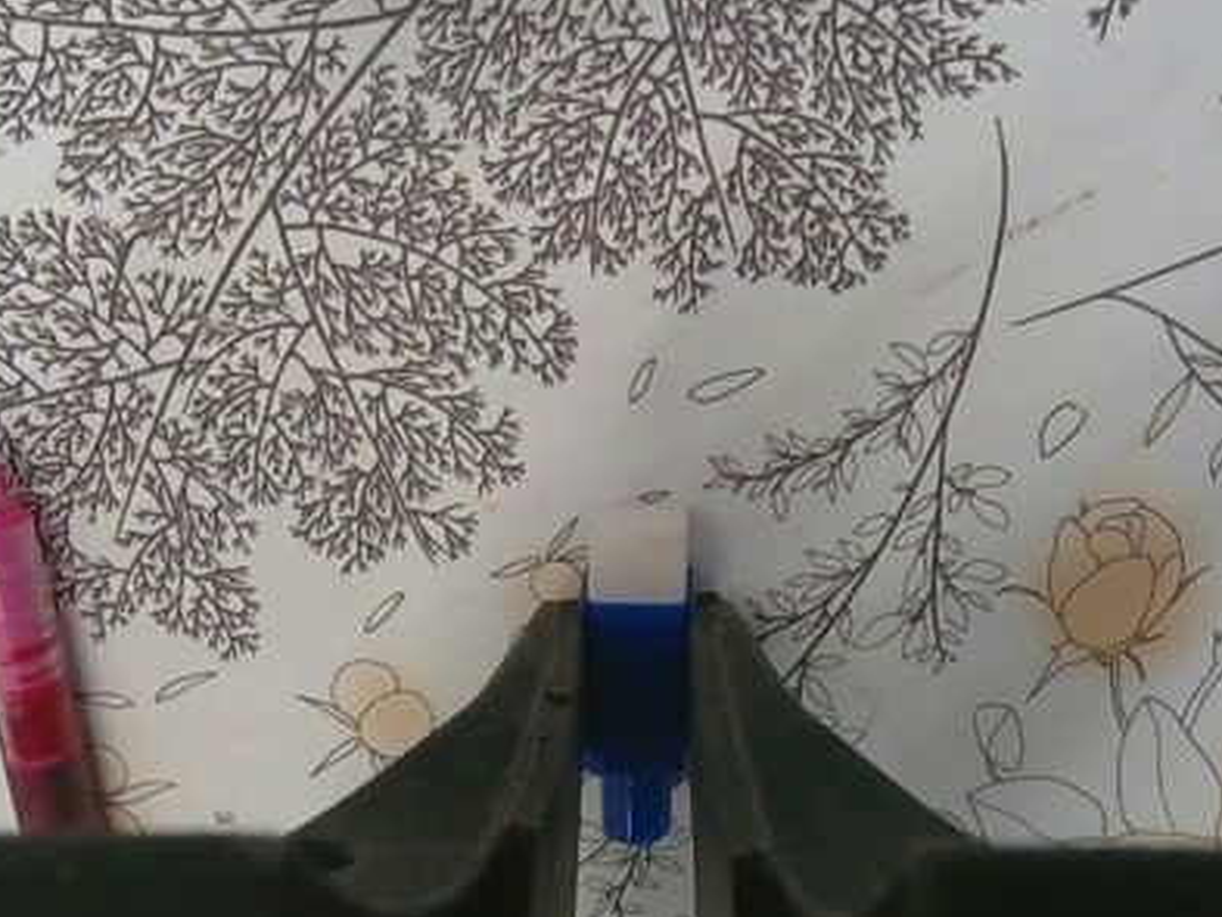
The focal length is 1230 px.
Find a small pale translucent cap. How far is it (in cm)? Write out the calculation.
Position in the image: (635, 539)
Endpoints: (592, 554), (685, 554)
Apparent size = 685 − 592 = 93 px
Physical size ≈ 1.1 cm
Depth = focal length × physical size / apparent size = 1230 × 1.1 / 93 = 14.5 cm
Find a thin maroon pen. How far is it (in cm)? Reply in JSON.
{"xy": [48, 766], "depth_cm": 15.8}
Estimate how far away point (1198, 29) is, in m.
0.127
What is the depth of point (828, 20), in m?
0.130
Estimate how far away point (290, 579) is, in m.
0.156
